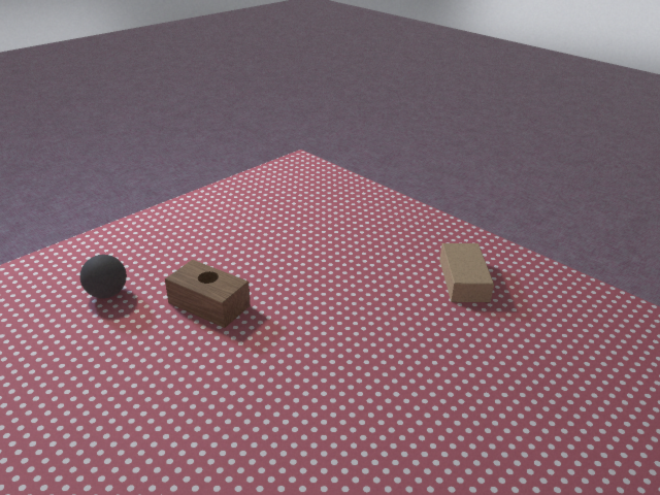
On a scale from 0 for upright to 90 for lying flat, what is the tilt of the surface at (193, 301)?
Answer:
~0 deg.
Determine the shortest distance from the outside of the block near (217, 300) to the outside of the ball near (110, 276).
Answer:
~4.3 cm.
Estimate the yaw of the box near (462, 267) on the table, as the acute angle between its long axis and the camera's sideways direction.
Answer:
~90 deg.
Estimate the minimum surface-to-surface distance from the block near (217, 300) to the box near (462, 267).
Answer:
~19.8 cm.
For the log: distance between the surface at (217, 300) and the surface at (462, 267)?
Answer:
~24.5 cm.
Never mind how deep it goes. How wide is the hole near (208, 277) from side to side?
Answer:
~2.0 cm.
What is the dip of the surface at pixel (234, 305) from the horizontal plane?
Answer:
~90 deg.
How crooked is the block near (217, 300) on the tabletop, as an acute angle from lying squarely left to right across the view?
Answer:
~31 deg.
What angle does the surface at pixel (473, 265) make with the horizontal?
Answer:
~0 deg.
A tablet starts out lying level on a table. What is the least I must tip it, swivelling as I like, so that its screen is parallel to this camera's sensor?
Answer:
~57 deg.
